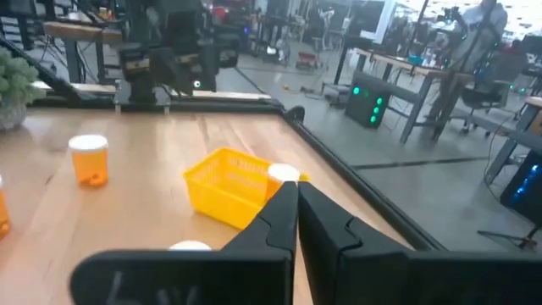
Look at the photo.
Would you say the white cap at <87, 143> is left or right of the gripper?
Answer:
left
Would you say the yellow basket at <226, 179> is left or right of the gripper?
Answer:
left
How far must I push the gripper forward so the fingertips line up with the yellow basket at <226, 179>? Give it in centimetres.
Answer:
30.9 cm
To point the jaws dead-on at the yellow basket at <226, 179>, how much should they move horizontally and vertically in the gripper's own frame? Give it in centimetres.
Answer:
left 8.2 cm, then down 14.5 cm
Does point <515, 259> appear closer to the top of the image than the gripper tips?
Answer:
no
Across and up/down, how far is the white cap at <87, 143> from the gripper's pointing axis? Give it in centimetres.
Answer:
left 26.0 cm, then down 6.4 cm
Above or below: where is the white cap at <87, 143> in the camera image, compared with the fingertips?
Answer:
above
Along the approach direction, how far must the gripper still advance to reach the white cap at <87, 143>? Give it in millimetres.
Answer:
255 mm
